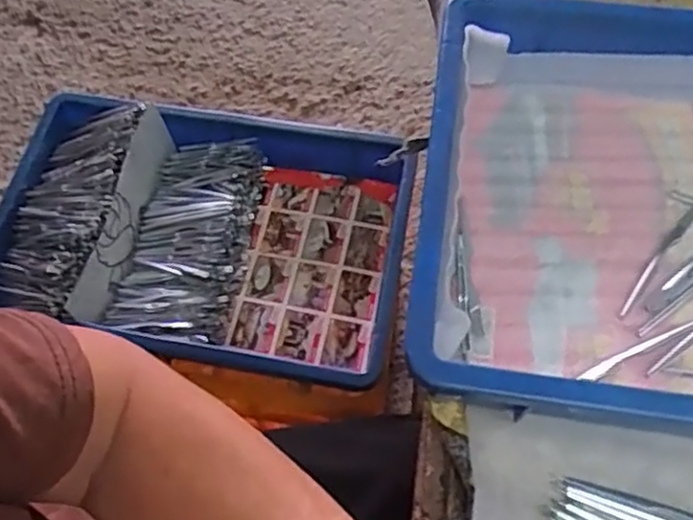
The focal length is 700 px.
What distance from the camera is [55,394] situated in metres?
0.274

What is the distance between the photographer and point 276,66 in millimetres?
1208

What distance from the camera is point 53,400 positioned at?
0.272 meters

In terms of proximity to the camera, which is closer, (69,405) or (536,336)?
(69,405)

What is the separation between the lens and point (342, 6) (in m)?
1.244

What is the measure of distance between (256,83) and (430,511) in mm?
914

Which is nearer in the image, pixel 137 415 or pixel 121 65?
pixel 137 415

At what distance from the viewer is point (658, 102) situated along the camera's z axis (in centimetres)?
52.1

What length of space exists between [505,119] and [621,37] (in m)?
0.093

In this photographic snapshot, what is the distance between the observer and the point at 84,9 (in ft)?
3.897

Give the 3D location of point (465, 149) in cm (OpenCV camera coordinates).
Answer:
(8.4, -7.8, 49.9)

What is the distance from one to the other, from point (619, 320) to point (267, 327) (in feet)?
1.266

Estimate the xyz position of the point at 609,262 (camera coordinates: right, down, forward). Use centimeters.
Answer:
(17.0, 0.2, 46.2)

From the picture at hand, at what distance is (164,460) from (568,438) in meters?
0.236

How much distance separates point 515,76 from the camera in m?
0.507

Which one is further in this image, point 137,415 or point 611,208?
point 611,208

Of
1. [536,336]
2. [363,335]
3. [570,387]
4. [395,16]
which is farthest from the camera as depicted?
[395,16]

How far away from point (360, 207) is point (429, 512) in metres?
0.430

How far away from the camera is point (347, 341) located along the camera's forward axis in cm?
72.7

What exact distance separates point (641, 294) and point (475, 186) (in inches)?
4.97

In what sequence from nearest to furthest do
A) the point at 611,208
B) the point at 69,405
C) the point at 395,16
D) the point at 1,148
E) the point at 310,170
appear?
the point at 69,405 < the point at 611,208 < the point at 310,170 < the point at 1,148 < the point at 395,16

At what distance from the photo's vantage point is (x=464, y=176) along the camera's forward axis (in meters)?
0.487

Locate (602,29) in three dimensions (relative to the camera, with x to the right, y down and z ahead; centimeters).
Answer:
(17.5, -15.8, 48.4)
